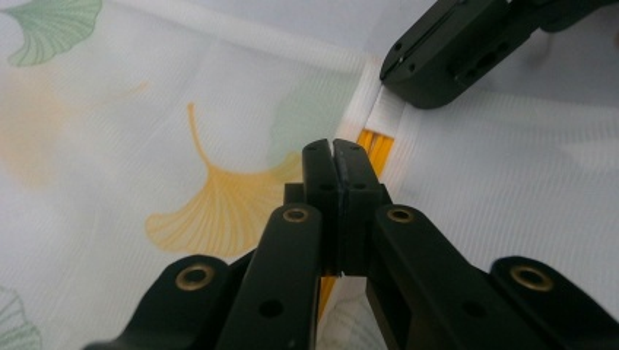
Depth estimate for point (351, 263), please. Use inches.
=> 2.8 in
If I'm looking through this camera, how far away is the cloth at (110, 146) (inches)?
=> 4.6 in
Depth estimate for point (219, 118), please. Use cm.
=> 11.8 cm
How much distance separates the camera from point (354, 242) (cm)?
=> 6.9 cm
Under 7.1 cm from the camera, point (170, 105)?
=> no
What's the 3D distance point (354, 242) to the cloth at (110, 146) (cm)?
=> 9.9 cm
